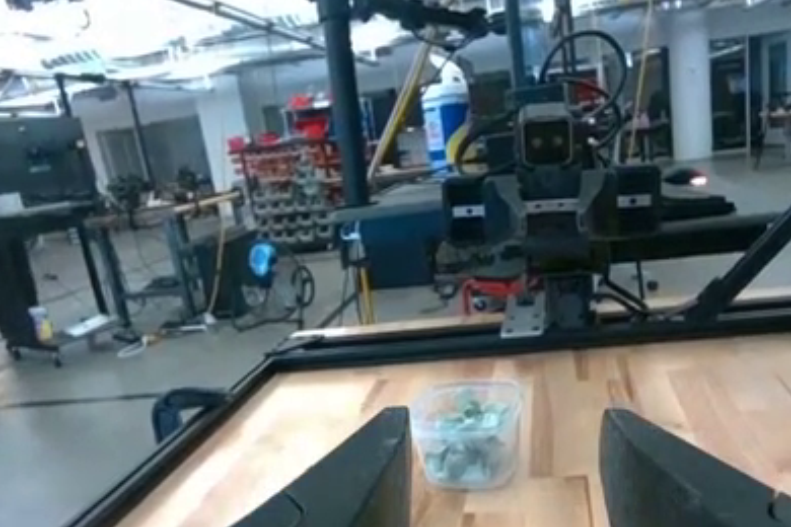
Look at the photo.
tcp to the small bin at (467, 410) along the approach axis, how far Roughly 329 millimetres.
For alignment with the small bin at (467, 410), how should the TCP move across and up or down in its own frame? 3 millimetres right / 167 millimetres down.
